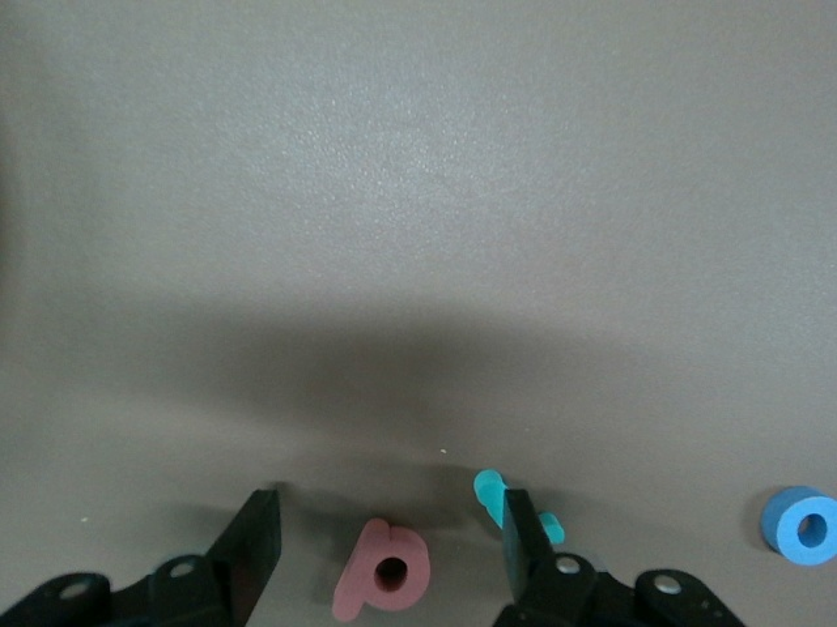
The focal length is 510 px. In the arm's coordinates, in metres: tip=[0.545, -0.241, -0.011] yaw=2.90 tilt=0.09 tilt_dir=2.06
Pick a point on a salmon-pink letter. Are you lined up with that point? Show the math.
Salmon-pink letter: pixel (385, 571)
Spot straight below the gripper: (390, 510)
Error right in the image ≈ -0.003 m
Error up in the image ≈ -0.020 m
Image right, in the arm's axes = (cos(yaw), sin(yaw)) = (cos(2.90), sin(2.90)) = (-0.971, 0.239)
Image up, in the arm's axes = (-sin(yaw), cos(yaw)) = (-0.239, -0.971)
Move = error right × image right + error up × image up = -0.003 × (-0.971, 0.239) + (-0.020) × (-0.239, -0.971) = (0.008, 0.019) m
New position = tip + move = (0.545, -0.241) + (0.008, 0.019) = (0.553, -0.222) m
Distance to move = √(0.008² + 0.019²) = 0.021 m
Lined up (within 0.02 m)? 0.021 ≥ 0.02, so no
